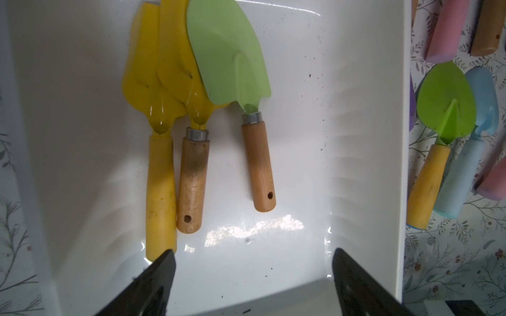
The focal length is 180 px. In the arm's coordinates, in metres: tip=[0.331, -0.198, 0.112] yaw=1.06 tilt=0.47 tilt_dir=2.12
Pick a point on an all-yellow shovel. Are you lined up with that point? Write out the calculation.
All-yellow shovel: at (159, 192)
Spot straight below the gripper: (232, 204)
Gap right in the picture ≈ -0.060 m
Gap up in the picture ≈ 0.023 m
Picture right, in the arm's axes = (cos(yaw), sin(yaw)) = (cos(1.06), sin(1.06)) = (0.489, 0.872)
Picture up, in the arm's axes = (-sin(yaw), cos(yaw)) = (-0.872, 0.489)
Move = gap right * picture right + gap up * picture up = -0.060 * (0.489, 0.872) + 0.023 * (-0.872, 0.489) = (-0.049, -0.041) m
New position = tip + move = (0.331, -0.198) + (-0.049, -0.041) = (0.282, -0.239) m
Distance to move = sqrt((-0.049)^2 + (-0.041)^2) = 0.064 m
Lined up (within 0.02 m)? 0.064 >= 0.02, so no
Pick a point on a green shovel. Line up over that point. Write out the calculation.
Green shovel: at (226, 54)
Spot straight below the gripper: (232, 204)
Gap right in the picture ≈ -0.006 m
Gap up in the picture ≈ 0.126 m
Picture right, in the arm's axes = (cos(yaw), sin(yaw)) = (cos(1.06), sin(1.06)) = (0.489, 0.872)
Picture up, in the arm's axes = (-sin(yaw), cos(yaw)) = (-0.872, 0.489)
Move = gap right * picture right + gap up * picture up = -0.006 * (0.489, 0.872) + 0.126 * (-0.872, 0.489) = (-0.113, 0.056) m
New position = tip + move = (0.331, -0.198) + (-0.113, 0.056) = (0.218, -0.142) m
Distance to move = sqrt((-0.113)^2 + 0.056^2) = 0.126 m
Lined up to begin with (within 0.02 m)? 0.126 >= 0.02, so no
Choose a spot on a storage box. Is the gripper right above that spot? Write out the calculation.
Storage box: at (301, 163)
Spot straight below the gripper: (232, 204)
Gap right in the picture ≈ 0.077 m
Gap up in the picture ≈ 0.037 m
Picture right, in the arm's axes = (cos(yaw), sin(yaw)) = (cos(1.06), sin(1.06)) = (0.489, 0.872)
Picture up, in the arm's axes = (-sin(yaw), cos(yaw)) = (-0.872, 0.489)
Move = gap right * picture right + gap up * picture up = 0.077 * (0.489, 0.872) + 0.037 * (-0.872, 0.489) = (0.005, 0.085) m
New position = tip + move = (0.331, -0.198) + (0.005, 0.085) = (0.336, -0.113) m
Distance to move = sqrt(0.005^2 + 0.085^2) = 0.085 m
Lined up (within 0.02 m)? 0.085 >= 0.02, so no
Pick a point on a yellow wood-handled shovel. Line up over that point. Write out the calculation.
Yellow wood-handled shovel: at (193, 177)
Spot straight below the gripper: (232, 204)
Gap right in the picture ≈ -0.035 m
Gap up in the picture ≈ 0.033 m
Picture right, in the arm's axes = (cos(yaw), sin(yaw)) = (cos(1.06), sin(1.06)) = (0.489, 0.872)
Picture up, in the arm's axes = (-sin(yaw), cos(yaw)) = (-0.872, 0.489)
Move = gap right * picture right + gap up * picture up = -0.035 * (0.489, 0.872) + 0.033 * (-0.872, 0.489) = (-0.046, -0.014) m
New position = tip + move = (0.331, -0.198) + (-0.046, -0.014) = (0.285, -0.212) m
Distance to move = sqrt((-0.046)^2 + (-0.014)^2) = 0.048 m
Lined up to begin with (within 0.02 m)? 0.048 >= 0.02, so no
